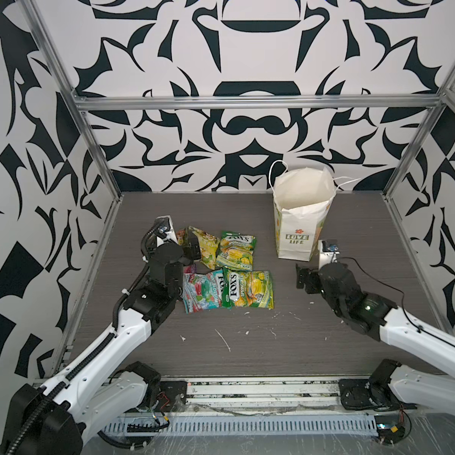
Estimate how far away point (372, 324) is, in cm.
56.2
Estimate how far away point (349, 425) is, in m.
0.715
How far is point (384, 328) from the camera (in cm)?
54.3
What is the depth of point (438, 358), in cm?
48.4
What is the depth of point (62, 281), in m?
0.904
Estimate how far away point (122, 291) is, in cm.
59.6
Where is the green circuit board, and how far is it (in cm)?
(388, 427), 71.9 cm
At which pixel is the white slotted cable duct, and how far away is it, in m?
(290, 423), 0.717 m
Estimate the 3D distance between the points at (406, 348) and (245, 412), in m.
0.436
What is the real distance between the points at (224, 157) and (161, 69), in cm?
38.4
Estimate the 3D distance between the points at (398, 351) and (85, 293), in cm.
95.0
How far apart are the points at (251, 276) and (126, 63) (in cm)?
76.5
